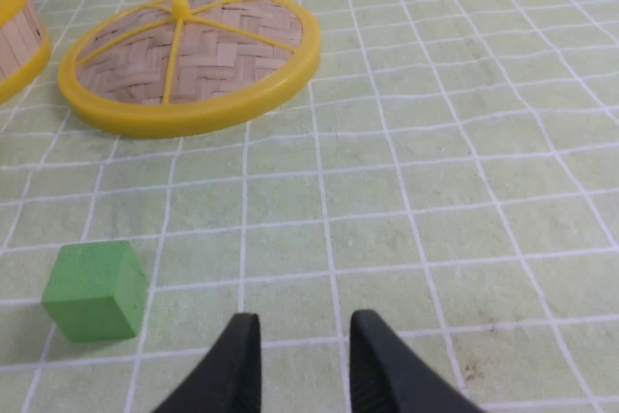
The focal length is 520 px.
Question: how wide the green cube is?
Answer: Approximately 5.2 cm.

